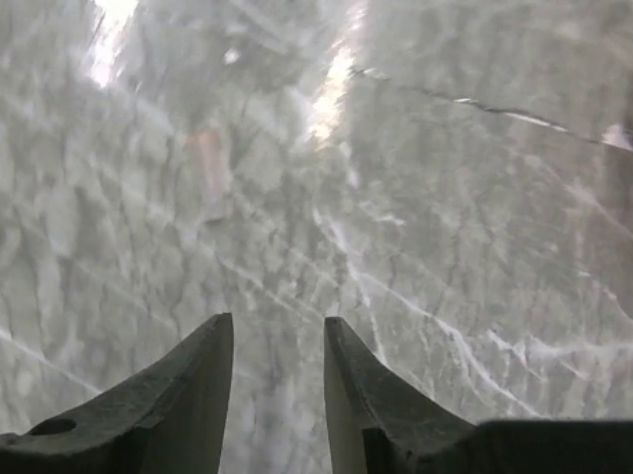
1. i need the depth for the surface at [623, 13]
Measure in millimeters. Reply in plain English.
The estimated depth of the surface at [623, 13] from the camera is 228 mm.
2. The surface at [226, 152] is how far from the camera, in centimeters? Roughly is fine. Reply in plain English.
Along the camera's viewing axis, the surface at [226, 152] is 21 cm out.
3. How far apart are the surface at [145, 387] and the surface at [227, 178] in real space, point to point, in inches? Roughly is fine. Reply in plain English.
The real-world distance between the surface at [145, 387] and the surface at [227, 178] is approximately 5 in.
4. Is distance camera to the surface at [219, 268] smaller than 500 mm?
Yes.
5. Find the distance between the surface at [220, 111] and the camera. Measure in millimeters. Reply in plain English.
From where the picture was taken, the surface at [220, 111] is about 212 mm away.
